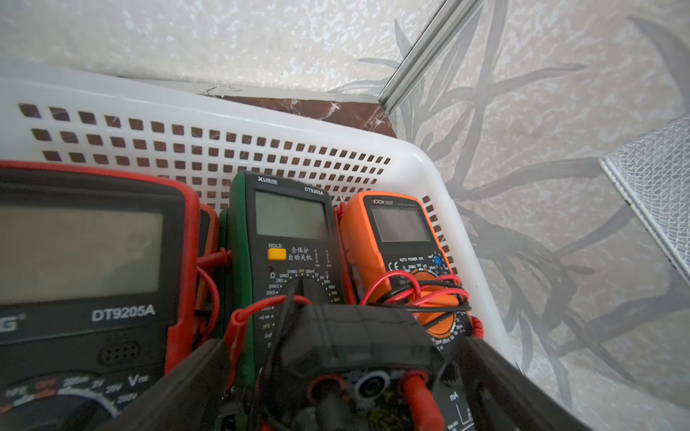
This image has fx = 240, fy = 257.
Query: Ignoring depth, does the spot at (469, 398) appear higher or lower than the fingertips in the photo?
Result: lower
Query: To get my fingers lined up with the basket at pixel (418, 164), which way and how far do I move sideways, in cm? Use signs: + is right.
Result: 7.9
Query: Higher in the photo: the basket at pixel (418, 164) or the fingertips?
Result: the basket at pixel (418, 164)
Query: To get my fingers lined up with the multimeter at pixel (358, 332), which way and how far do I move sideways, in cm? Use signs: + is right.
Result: 0.6
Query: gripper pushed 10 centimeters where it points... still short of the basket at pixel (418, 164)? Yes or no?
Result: yes
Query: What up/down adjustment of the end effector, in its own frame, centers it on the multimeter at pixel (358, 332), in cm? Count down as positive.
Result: -1.1
